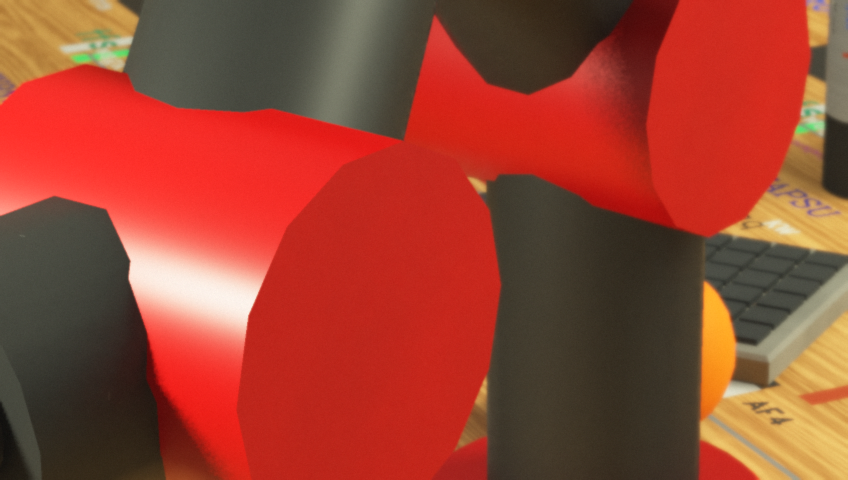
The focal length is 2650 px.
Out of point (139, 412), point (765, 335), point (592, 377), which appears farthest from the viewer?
point (765, 335)

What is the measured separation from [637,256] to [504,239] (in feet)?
0.150

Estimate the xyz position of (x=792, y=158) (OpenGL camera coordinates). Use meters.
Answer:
(0.191, 0.042, -1.372)

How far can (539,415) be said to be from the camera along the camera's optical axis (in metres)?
0.887

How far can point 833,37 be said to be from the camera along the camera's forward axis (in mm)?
1295

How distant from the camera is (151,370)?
0.600m

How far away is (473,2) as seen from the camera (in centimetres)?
80.0

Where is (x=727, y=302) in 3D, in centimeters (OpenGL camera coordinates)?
(13.1, -2.7, -114.2)

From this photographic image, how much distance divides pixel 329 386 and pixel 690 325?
29.9 cm

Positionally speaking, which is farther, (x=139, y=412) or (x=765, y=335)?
(x=765, y=335)

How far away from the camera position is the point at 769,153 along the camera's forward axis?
872mm

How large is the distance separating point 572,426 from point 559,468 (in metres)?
0.017

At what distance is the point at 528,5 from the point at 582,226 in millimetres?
91

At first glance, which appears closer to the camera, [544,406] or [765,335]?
[544,406]

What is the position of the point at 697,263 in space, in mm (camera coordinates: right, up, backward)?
(91, -8, -882)

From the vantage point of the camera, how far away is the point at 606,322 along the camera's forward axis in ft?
2.850

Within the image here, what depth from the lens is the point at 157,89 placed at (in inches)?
25.42

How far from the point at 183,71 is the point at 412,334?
85 millimetres

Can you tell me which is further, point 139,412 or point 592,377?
point 592,377

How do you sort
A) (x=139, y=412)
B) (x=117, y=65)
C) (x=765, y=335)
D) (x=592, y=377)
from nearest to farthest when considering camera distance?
(x=139, y=412) → (x=592, y=377) → (x=765, y=335) → (x=117, y=65)

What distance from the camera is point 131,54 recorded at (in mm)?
669

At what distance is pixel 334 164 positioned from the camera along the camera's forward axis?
59.7 centimetres

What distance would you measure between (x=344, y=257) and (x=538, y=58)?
230mm
